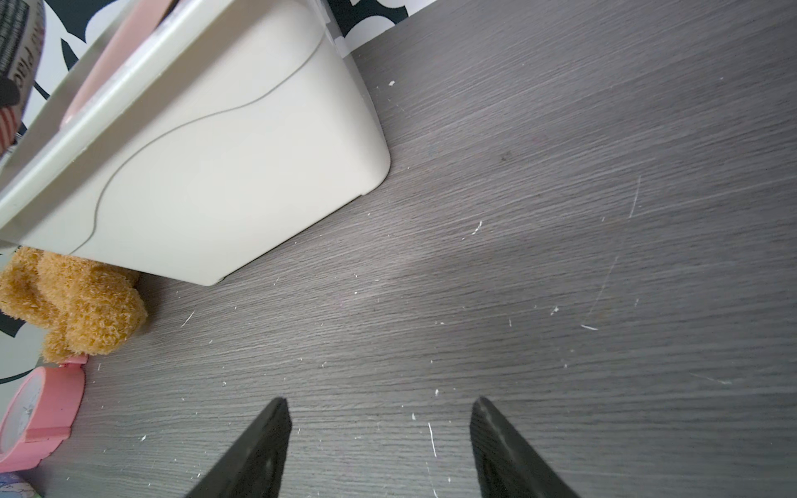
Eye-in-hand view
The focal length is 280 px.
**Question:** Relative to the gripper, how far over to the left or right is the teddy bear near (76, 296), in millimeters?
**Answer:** 373 left

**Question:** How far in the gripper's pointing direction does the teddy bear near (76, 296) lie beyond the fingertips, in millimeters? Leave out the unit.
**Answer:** 209

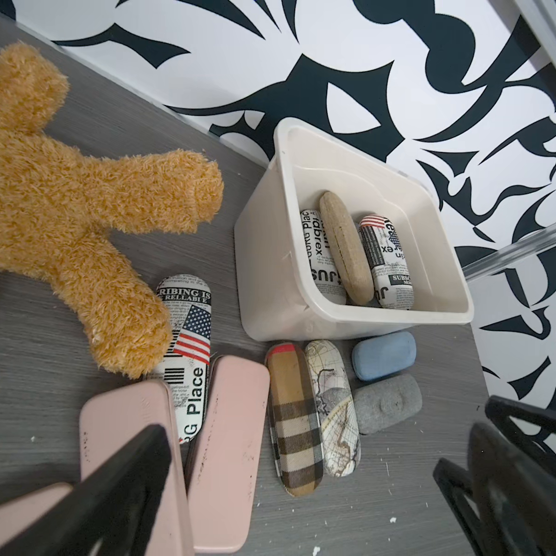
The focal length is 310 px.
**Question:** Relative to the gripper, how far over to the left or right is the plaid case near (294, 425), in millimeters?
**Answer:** 18 left

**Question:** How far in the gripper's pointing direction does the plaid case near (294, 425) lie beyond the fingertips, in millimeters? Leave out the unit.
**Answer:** 181

